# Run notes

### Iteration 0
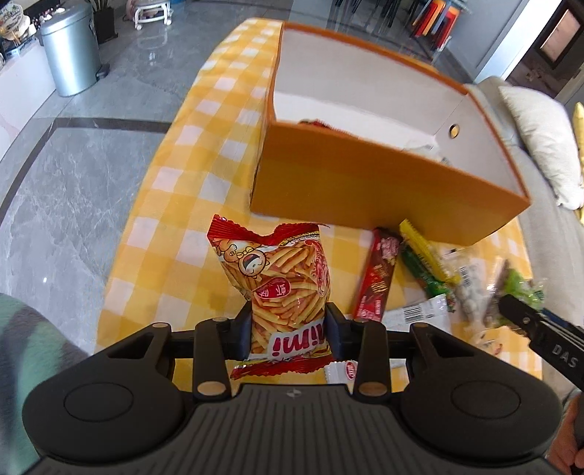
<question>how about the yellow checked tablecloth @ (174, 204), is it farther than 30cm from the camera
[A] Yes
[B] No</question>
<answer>[B]</answer>

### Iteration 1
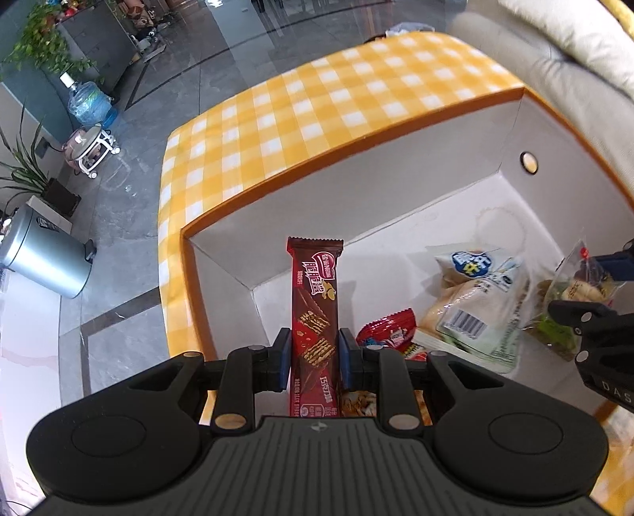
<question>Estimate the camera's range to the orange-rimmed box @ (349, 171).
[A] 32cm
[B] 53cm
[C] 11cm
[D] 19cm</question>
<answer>[D]</answer>
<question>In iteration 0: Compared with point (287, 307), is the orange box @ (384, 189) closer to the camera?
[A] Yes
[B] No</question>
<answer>[B]</answer>

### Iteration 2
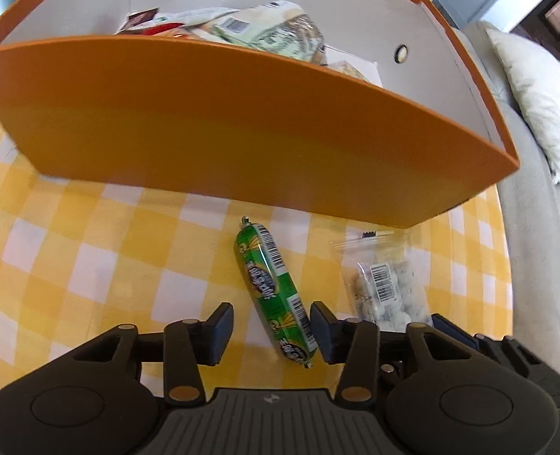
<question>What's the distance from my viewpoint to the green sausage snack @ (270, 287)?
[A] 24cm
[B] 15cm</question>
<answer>[B]</answer>
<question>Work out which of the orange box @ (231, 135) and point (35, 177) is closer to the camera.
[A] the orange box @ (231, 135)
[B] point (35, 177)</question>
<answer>[A]</answer>
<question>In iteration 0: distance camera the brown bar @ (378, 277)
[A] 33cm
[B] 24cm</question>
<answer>[B]</answer>
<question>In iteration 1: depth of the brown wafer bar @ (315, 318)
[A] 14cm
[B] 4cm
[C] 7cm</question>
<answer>[A]</answer>

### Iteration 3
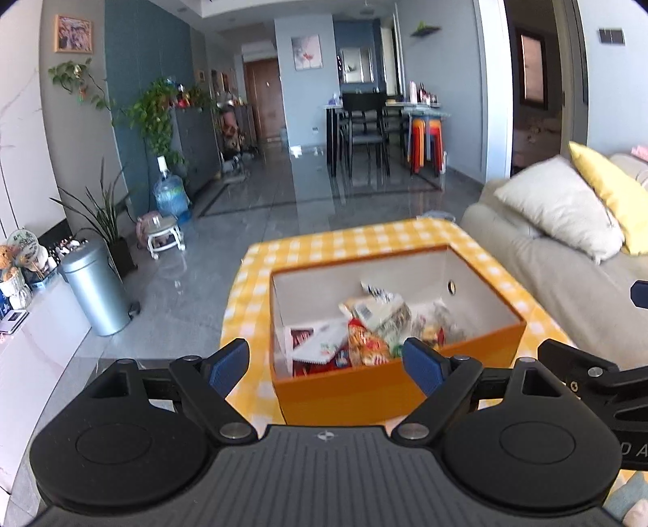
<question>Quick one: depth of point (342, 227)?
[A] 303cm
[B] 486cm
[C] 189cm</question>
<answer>[C]</answer>
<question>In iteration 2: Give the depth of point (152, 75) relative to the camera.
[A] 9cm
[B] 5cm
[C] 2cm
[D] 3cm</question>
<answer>[A]</answer>
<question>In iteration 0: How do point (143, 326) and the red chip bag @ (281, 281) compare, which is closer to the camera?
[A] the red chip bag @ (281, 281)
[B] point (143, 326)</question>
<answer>[A]</answer>
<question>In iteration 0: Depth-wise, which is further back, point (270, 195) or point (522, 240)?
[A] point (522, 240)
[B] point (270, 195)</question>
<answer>[A]</answer>
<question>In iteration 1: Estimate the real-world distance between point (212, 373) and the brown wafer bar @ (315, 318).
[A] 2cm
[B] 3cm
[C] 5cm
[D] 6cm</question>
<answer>[D]</answer>
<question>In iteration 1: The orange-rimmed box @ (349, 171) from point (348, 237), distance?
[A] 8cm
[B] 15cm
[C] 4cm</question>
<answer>[A]</answer>
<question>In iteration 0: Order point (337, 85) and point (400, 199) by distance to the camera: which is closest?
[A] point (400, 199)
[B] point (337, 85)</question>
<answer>[A]</answer>
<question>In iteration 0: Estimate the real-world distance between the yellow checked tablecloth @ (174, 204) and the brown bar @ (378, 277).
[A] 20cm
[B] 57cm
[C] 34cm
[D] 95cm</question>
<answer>[A]</answer>
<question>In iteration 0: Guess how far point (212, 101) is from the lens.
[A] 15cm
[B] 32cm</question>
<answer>[B]</answer>
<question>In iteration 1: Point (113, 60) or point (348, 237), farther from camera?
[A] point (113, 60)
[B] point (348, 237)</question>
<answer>[A]</answer>
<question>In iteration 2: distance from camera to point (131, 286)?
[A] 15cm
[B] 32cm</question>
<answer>[A]</answer>
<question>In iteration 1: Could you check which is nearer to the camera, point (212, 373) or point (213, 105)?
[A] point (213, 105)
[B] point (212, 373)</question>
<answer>[B]</answer>
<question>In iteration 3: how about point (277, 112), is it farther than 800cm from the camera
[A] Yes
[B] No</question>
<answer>[B]</answer>
